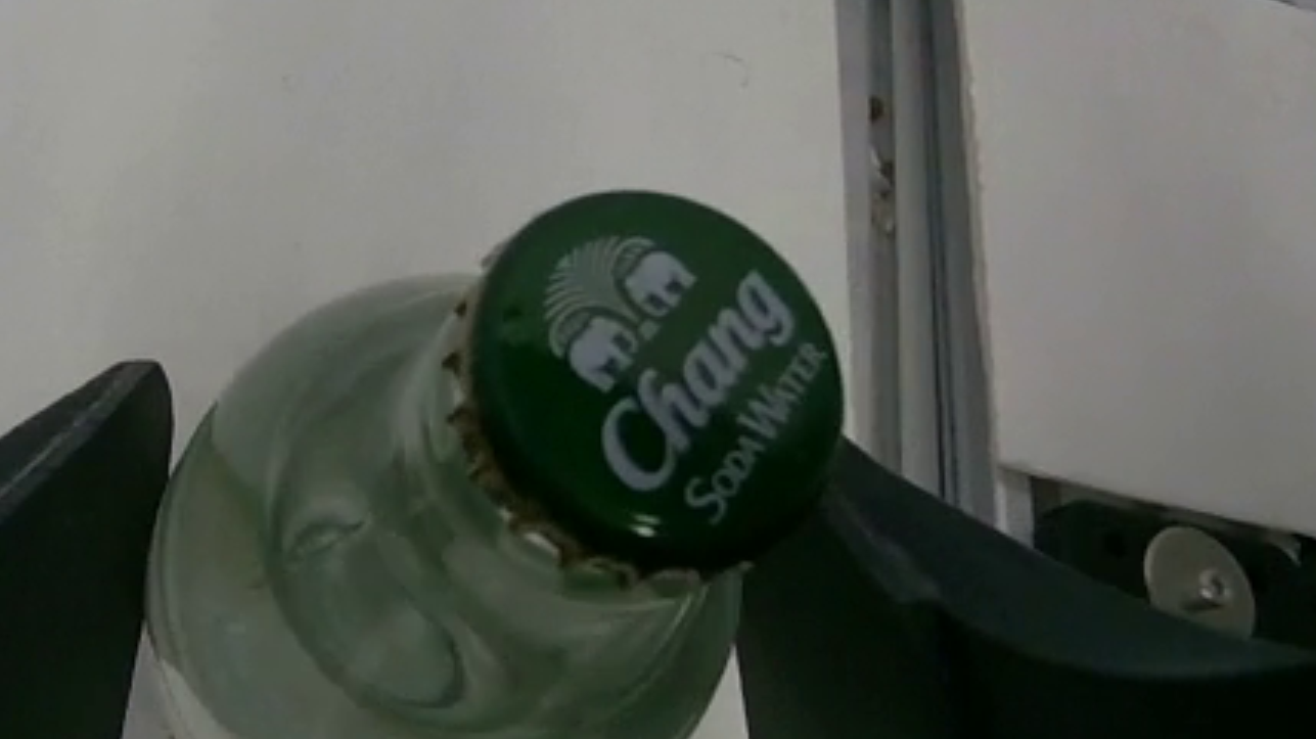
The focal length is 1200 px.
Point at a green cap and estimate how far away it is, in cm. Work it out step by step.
Pixel: (651, 375)
Edges: (512, 239), (794, 521)
Apparent span = √((794 - 512)² + (521 - 239)²) = 399 px
Real span ≈ 3.0 cm
Distance from the camera = focal length × real span / apparent span = 1200 × 3.0 / 399 = 9.0 cm
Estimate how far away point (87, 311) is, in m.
0.233
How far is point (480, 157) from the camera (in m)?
0.276
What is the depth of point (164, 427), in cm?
12.1
